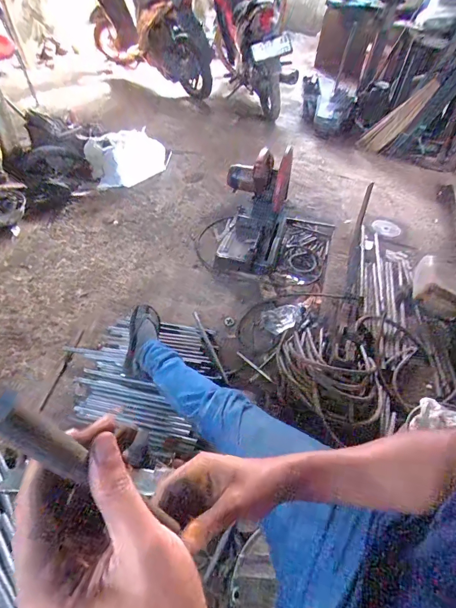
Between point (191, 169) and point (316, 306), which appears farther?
point (191, 169)

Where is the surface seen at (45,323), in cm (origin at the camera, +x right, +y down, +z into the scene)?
(-65.9, 7.0, 123.4)

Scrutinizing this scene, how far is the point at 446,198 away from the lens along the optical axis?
1965 mm

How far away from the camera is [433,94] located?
7.459 ft

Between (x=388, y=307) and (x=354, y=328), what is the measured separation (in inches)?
7.07

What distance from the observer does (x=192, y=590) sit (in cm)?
17.3

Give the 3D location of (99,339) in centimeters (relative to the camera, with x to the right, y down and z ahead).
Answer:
(-44.3, 12.3, 117.8)

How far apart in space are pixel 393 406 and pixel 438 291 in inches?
22.36

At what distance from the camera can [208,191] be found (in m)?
2.009

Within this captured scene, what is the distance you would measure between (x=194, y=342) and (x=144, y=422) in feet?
1.078

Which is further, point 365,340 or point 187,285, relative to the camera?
point 187,285

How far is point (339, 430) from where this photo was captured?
93.6 centimetres

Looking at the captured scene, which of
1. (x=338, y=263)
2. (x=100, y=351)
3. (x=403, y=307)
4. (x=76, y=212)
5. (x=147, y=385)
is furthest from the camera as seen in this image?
(x=76, y=212)

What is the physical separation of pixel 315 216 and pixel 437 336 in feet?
2.772

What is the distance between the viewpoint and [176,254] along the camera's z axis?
5.023 feet

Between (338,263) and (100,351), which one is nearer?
(100,351)

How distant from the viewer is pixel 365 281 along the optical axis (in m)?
1.481

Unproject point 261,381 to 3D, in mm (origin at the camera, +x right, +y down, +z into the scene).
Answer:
(107, 250, 1104)

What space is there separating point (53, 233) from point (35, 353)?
2.372ft

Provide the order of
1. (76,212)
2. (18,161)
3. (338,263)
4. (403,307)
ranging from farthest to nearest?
(18,161) → (76,212) → (338,263) → (403,307)

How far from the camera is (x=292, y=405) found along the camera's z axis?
0.968 meters

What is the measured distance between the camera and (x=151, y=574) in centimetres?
16.3

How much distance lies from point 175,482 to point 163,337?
86.2 cm
